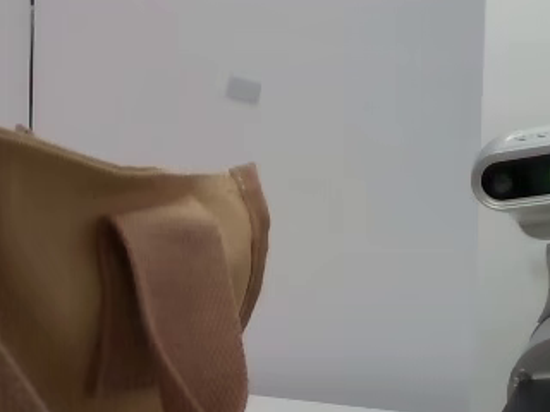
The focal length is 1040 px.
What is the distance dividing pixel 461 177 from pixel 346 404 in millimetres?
231

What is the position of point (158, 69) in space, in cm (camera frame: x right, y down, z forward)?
(-10.7, -12.7, 96.5)

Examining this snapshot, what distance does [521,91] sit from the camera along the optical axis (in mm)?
1857

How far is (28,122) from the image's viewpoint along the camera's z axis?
100.0 centimetres

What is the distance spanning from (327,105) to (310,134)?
3.0cm

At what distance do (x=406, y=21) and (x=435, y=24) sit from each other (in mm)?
25

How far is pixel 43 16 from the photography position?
98.7 cm

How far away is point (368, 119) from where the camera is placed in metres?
0.922

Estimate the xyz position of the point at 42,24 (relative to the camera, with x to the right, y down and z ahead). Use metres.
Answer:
(-0.221, -0.173, 0.988)

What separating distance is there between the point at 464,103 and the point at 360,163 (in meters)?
0.103

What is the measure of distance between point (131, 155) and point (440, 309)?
316 millimetres

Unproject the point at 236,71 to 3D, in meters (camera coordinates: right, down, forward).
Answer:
(-0.035, -0.122, 0.946)

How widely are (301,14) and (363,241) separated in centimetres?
20.8

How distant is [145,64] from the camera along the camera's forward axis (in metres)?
0.967

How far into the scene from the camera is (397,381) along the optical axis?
94.2cm

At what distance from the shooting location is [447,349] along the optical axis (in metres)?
0.930

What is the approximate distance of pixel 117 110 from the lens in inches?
38.46

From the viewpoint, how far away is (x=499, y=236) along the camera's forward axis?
1.851 meters
